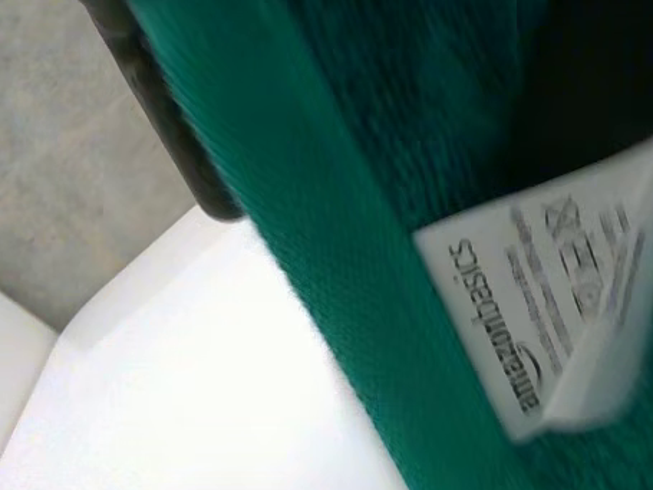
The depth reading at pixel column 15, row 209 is 55.5 centimeters.
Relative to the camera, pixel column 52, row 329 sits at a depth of 57.7 centimeters.
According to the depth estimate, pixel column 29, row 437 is 41.5 centimeters from the camera.
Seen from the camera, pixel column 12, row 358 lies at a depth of 50.9 centimeters.
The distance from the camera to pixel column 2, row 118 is 52.3 centimeters.
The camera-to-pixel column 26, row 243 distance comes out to 56.9 centimeters.
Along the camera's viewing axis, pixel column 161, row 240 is 57.4 centimeters out.
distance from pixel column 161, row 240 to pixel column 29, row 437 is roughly 21.4 centimeters
